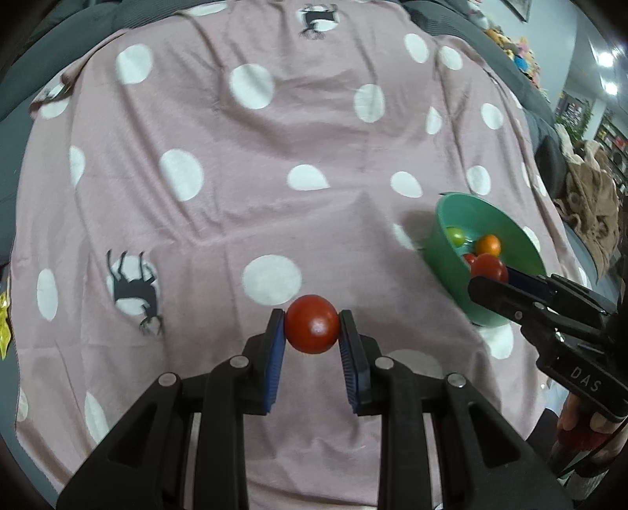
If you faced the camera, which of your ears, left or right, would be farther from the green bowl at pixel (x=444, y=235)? right
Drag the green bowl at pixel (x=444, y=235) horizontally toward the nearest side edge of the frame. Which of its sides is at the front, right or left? right
